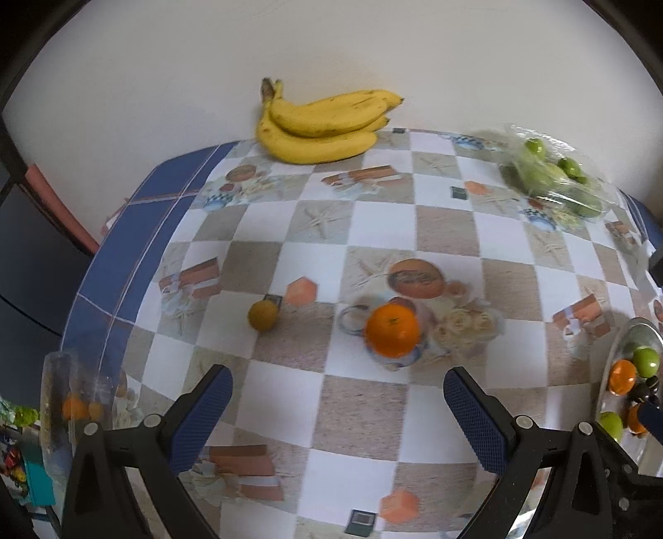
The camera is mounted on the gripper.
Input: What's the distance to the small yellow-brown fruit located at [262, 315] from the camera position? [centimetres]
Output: 20.3 cm.
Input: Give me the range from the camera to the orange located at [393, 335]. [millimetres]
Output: 171 mm.
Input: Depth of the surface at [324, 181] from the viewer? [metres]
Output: 0.298 m.
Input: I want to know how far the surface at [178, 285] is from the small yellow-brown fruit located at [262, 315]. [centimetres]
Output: 13.7 cm.
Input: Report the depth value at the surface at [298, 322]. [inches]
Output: 8.6 in.
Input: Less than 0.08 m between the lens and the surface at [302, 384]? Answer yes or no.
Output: No.
